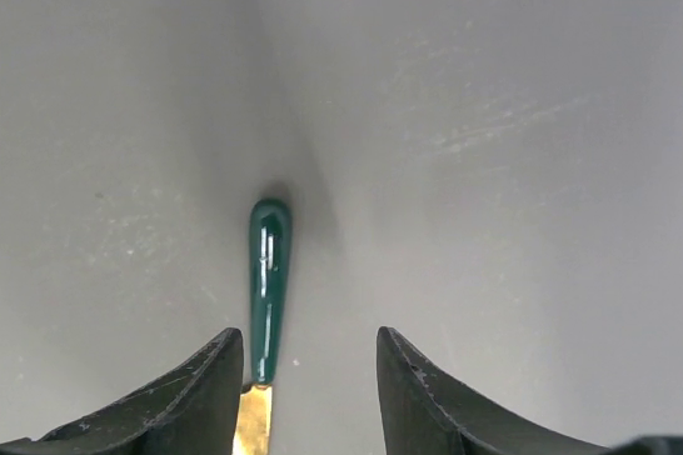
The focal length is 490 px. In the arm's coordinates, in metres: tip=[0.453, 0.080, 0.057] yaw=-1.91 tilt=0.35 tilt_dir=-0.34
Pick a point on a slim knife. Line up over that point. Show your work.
Slim knife: pixel (269, 221)
Going straight down, the gripper lands at: (310, 274)
Error right in the image ≈ -0.013 m
Error up in the image ≈ 0.026 m
Image right, in the arm's axes = (cos(yaw), sin(yaw)) = (cos(-1.91), sin(-1.91)) = (-0.333, -0.943)
Image up, in the arm's axes = (-sin(yaw), cos(yaw)) = (0.943, -0.333)
Move = error right * image right + error up * image up = -0.013 * (-0.333, -0.943) + 0.026 * (0.943, -0.333) = (0.029, 0.004) m
Goal = tip + move = (0.453, 0.080) + (0.029, 0.004) = (0.482, 0.084) m
Distance to move = sqrt(0.029^2 + 0.004^2) = 0.029 m
Already lined up (within 0.02 m)? 0.029 >= 0.02, so no
